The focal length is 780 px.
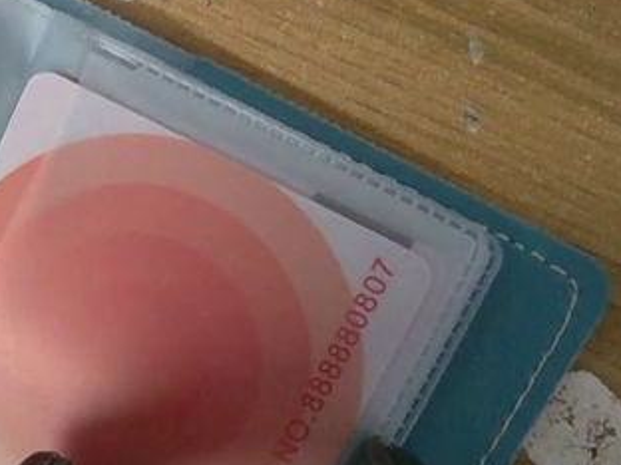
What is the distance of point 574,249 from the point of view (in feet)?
0.324

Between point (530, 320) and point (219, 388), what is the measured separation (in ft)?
0.126

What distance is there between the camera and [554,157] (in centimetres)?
9.8

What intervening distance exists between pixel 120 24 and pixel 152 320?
38 millimetres

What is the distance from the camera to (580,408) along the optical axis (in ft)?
0.331

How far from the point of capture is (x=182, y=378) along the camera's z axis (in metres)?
0.092

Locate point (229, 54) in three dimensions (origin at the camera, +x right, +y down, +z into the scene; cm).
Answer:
(-1.1, -2.3, 10.1)

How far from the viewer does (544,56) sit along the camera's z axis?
0.319 feet

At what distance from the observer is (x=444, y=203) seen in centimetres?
9.8

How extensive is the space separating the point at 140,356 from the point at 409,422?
33mm

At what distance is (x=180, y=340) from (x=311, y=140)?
0.028 metres

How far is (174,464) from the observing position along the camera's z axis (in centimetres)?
9.3

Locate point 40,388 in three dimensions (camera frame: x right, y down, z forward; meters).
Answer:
(-0.034, 0.019, 0.094)

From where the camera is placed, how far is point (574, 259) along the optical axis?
0.323 feet

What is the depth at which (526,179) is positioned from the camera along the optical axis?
0.099 meters

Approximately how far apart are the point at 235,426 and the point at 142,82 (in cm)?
4.3

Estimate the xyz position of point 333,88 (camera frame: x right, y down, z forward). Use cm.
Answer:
(0.3, -1.8, 10.0)
